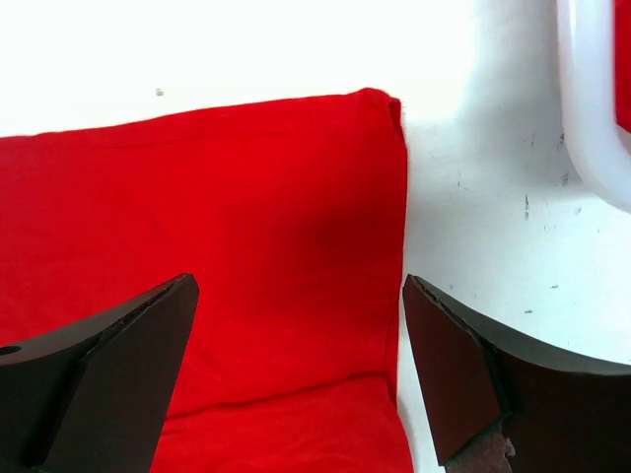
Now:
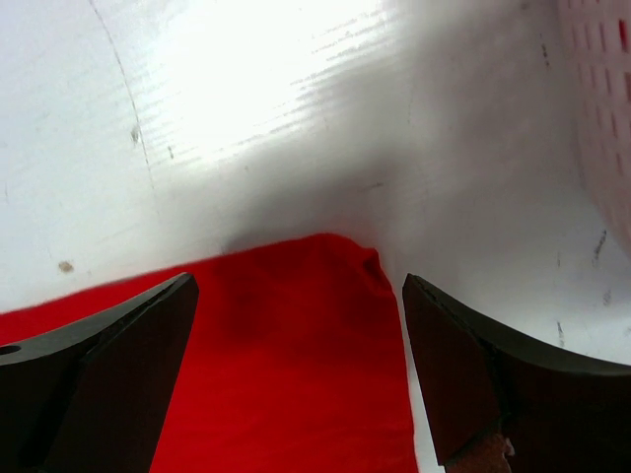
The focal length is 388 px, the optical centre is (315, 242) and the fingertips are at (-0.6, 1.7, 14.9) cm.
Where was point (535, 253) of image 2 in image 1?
[516, 132]
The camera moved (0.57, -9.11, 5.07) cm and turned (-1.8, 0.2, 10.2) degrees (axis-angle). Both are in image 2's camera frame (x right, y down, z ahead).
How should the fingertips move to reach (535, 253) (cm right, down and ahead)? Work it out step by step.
In image 1: (516, 132)
Lens distortion: small
Without the rotation = (516, 132) rotated by (1.8, -0.2, -10.2) degrees = (493, 85)
Disparity in y = 85 - 253 = -168 px
Pixels from centre = 85 - 242 = -157 px
Depth = (focal length * move down - pixels from centre * move ahead) / disparity = (388 * (-9.11) - (-157) * 5.07) / (-168) = (-3534.68 - (-795.99)) / (-168) = -2738.69 / (-168) = 16.3 cm
Right of the camera = (x - centre x) * depth / focal length = (535 - 315) * 16.3 / 388 = 9.2 cm
Down from the camera = (y - centre y) * depth / focal length = (253 - 242) * 16.3 / 388 = 0.5 cm
From the fingertips = (right, down, depth) - fingertips = (9.2, 0.5, 16.3) - (-0.6, 1.7, 14.9) = (9.8, -1.2, 1.4) cm
Would the fingertips close on that exact spot? no
